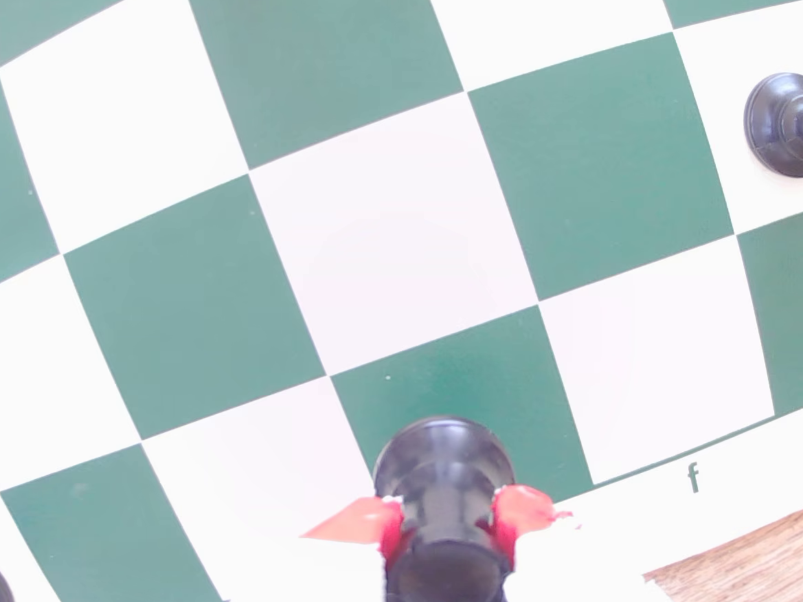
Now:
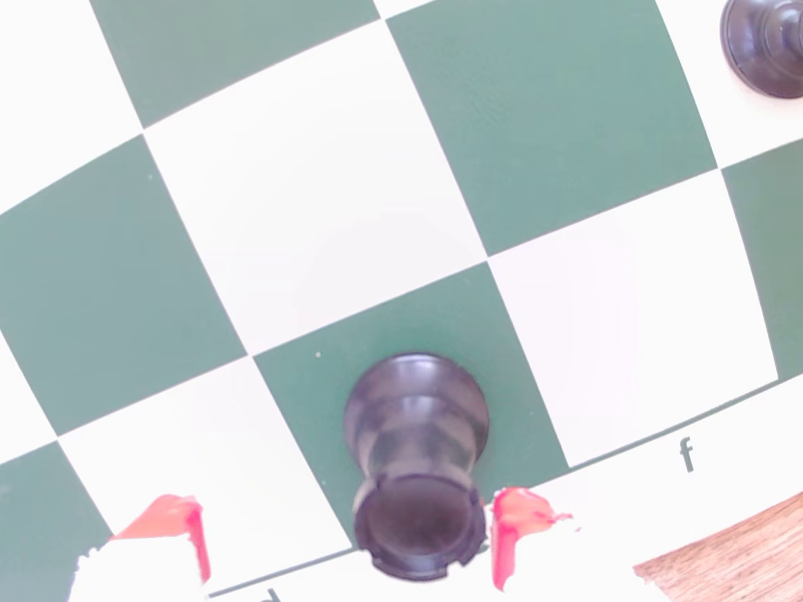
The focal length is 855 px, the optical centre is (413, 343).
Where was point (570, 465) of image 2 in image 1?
[594, 483]
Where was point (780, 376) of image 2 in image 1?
[775, 413]
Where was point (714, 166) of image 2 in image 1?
[731, 232]
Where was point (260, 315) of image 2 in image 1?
[341, 341]
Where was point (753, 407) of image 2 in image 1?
[751, 439]
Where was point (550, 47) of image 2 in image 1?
[602, 126]
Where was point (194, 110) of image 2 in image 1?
[295, 159]
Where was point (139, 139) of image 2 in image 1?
[245, 179]
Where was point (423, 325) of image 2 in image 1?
[480, 357]
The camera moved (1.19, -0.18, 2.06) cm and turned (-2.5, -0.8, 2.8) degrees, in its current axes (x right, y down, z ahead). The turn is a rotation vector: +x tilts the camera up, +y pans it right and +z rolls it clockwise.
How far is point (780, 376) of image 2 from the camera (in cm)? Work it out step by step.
Match in image 1: (775, 413)
Lens distortion: too large to triangulate
Depth ≈ 12.5 cm
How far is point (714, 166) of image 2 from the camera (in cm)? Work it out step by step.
Match in image 1: (731, 232)
Lens distortion: too large to triangulate
Depth ≈ 11.4 cm
